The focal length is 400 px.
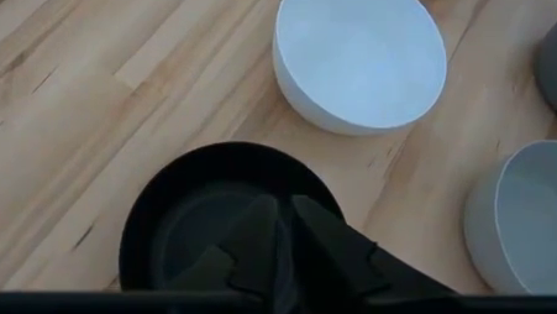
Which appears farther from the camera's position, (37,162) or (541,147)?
(541,147)

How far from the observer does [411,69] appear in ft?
1.225

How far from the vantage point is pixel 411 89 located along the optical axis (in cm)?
36.5

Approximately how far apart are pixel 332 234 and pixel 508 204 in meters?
0.401

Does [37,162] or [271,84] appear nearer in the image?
[37,162]

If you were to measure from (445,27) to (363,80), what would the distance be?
0.146m

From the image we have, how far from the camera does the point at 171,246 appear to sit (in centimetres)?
30.7

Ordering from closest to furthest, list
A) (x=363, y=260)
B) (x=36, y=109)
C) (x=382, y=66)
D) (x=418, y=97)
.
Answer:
1. (x=363, y=260)
2. (x=36, y=109)
3. (x=418, y=97)
4. (x=382, y=66)

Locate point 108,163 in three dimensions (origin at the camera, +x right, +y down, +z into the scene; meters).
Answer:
(-0.138, 0.005, 0.314)

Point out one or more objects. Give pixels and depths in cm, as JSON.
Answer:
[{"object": "black bowl", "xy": [187, 219], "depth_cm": 31.5}]

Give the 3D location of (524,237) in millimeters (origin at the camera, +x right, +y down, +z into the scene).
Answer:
(243, 80, 412)

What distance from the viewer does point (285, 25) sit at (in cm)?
36.4

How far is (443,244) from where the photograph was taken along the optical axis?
0.384 meters

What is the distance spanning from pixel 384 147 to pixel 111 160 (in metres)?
0.249

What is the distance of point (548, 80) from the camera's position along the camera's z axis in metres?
0.456

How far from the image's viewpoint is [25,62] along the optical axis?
31.7 cm

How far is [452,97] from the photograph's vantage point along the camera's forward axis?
1.425 feet

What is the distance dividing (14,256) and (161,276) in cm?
10.6
